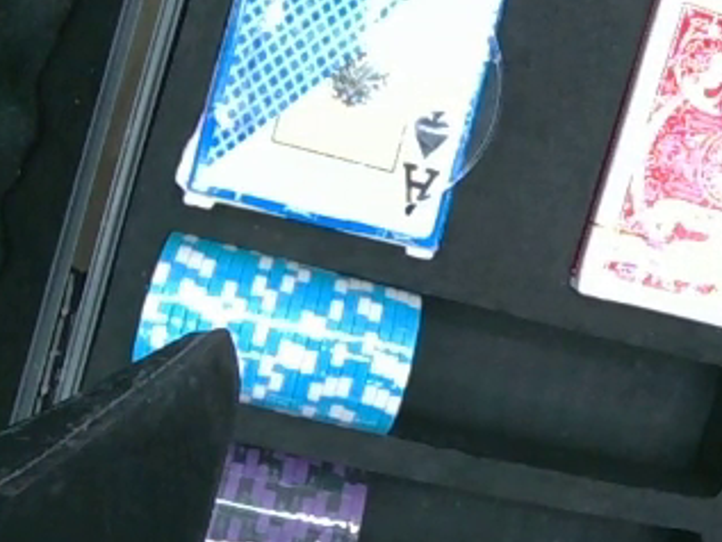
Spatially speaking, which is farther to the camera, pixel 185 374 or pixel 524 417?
pixel 524 417

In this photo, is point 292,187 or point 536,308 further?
point 536,308

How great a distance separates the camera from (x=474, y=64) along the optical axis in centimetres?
24.7

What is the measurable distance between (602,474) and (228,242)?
0.127 m

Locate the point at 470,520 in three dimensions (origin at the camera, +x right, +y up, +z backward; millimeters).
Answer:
(35, -76, -306)

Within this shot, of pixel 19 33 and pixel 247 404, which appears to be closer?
pixel 19 33

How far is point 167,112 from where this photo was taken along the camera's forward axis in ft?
0.847

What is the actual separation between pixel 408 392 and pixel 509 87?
0.316ft

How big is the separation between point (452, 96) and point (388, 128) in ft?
0.059

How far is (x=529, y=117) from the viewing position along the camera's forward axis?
26.0 cm

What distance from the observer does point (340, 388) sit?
258 millimetres

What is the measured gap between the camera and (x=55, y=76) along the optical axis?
0.255 metres

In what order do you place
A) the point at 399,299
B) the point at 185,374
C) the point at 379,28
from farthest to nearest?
the point at 399,299 > the point at 379,28 > the point at 185,374

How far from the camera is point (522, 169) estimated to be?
0.863ft

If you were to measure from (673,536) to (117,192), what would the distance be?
0.643 ft

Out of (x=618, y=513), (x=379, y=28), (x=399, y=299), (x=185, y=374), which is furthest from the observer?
(x=618, y=513)

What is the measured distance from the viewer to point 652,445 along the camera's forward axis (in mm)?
306

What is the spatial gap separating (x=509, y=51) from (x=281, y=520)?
0.136 m

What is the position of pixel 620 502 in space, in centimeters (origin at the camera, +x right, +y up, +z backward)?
(7.7, -6.8, -28.7)

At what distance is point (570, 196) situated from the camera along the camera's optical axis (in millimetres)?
266

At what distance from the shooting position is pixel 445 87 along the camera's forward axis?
0.248 m

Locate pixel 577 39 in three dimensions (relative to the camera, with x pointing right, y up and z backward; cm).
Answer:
(5.8, 6.3, -25.7)

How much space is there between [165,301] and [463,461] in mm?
93
